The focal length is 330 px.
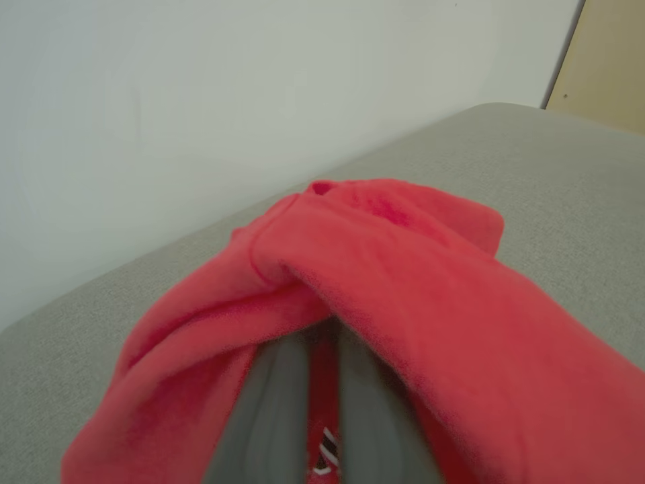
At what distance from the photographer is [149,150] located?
351 mm

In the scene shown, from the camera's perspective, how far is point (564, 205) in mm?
399

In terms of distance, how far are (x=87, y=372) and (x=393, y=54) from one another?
0.535 m

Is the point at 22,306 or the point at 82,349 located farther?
the point at 22,306

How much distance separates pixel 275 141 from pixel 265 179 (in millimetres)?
55

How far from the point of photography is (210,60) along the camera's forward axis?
0.336m

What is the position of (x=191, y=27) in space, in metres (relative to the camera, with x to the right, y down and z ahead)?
(-0.125, -0.205, 0.305)

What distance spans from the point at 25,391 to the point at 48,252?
0.162 m

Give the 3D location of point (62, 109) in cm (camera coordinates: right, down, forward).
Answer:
(-23.2, -11.8, 27.8)

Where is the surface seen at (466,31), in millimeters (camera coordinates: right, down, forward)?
(247, -361, 572)

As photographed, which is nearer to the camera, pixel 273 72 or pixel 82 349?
pixel 82 349

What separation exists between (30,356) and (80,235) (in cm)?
14.2

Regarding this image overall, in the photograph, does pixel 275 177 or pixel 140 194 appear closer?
pixel 140 194

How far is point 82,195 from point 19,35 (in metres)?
0.150

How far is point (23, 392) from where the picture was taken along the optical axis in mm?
230

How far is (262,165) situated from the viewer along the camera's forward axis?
45.5 centimetres

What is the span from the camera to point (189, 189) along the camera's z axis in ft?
1.330

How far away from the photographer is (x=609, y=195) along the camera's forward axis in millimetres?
411

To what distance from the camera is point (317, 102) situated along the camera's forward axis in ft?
1.488

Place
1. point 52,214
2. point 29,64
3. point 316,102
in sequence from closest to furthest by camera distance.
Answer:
1. point 29,64
2. point 52,214
3. point 316,102

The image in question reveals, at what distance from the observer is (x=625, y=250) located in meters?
0.339

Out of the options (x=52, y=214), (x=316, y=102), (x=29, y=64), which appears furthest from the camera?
(x=316, y=102)

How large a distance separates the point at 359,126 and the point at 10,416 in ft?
1.718
